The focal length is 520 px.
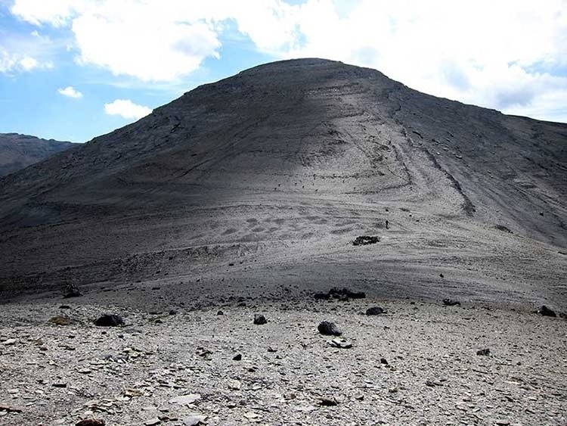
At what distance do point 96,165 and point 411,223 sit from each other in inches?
791

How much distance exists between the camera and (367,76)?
133 ft

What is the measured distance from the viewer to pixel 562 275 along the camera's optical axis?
14.0 metres

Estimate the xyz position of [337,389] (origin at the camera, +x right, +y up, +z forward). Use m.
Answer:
(0.58, -1.88, 5.57)

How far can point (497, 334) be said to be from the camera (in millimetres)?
8617

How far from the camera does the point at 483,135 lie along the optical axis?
1351 inches

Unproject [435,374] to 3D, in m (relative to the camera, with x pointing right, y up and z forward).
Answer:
(1.85, -1.95, 6.31)

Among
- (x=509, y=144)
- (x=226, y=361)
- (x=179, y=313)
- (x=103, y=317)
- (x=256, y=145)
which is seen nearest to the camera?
(x=226, y=361)

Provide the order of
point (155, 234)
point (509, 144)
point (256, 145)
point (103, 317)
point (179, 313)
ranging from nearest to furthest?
point (103, 317)
point (179, 313)
point (155, 234)
point (256, 145)
point (509, 144)

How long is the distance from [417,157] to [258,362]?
2343cm

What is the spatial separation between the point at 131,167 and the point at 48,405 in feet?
82.0

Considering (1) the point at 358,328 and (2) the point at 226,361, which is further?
(1) the point at 358,328

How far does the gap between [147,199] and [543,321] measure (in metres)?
17.5

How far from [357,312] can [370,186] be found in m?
14.5

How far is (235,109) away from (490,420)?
31752 millimetres

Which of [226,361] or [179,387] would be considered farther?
[226,361]

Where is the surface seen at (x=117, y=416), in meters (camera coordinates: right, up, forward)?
(-1.44, -1.77, 4.53)

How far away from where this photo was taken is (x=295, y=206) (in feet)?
66.9

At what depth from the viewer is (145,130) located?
35.2 metres

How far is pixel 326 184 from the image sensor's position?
78.2ft

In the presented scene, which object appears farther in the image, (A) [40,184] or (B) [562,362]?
(A) [40,184]

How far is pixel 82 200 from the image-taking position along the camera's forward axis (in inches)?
975

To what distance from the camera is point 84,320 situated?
8.66 metres
